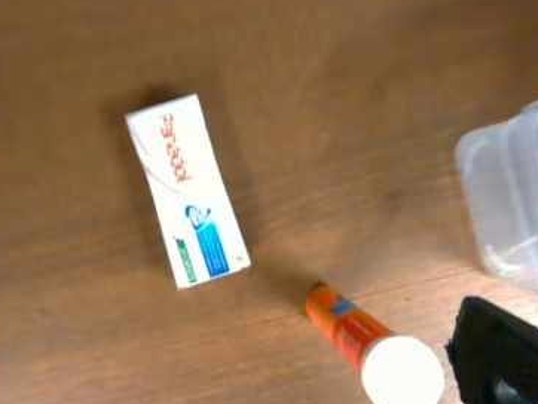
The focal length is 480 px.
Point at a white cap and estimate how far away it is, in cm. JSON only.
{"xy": [403, 372], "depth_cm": 21.2}
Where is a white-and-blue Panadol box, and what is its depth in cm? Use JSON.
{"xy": [208, 253], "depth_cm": 31.6}
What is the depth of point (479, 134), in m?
0.318
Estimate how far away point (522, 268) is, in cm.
31.0
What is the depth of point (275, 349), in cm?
34.2
